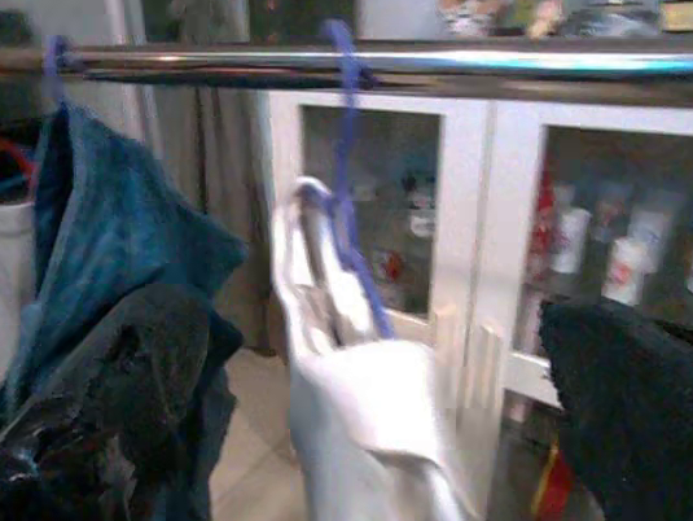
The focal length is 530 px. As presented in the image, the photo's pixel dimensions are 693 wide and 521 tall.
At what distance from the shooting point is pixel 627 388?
7.8 cm

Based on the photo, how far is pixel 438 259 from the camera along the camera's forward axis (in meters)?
0.770

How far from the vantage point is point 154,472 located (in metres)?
0.075

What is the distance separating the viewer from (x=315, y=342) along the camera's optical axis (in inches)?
9.90

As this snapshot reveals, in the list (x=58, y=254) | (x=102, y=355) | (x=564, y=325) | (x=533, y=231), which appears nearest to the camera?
(x=102, y=355)

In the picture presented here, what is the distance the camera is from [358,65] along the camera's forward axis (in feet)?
0.660

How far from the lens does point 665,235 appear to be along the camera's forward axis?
2.171ft

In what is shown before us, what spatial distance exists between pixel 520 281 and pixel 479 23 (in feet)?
1.547

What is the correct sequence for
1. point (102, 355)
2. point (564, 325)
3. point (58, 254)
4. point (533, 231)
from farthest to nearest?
point (533, 231) > point (58, 254) > point (564, 325) > point (102, 355)

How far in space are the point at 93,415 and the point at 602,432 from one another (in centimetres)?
7.5

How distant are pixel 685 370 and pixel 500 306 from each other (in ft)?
2.269

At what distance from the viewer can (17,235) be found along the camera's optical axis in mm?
350

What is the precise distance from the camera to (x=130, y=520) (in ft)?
0.226

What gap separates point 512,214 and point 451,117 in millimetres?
153

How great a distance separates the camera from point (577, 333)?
9.3cm

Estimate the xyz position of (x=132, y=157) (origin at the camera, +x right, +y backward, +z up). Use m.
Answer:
(-0.117, -0.283, 0.056)

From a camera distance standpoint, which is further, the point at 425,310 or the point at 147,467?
the point at 425,310

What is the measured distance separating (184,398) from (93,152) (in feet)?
0.720

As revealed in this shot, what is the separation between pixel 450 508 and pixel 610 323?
0.122 meters

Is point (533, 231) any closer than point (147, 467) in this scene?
No

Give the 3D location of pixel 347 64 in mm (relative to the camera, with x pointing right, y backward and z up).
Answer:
(0, -202, 76)

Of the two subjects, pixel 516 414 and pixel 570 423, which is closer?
pixel 570 423

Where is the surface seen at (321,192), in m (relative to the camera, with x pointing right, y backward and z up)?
(-0.015, -0.312, 0.040)
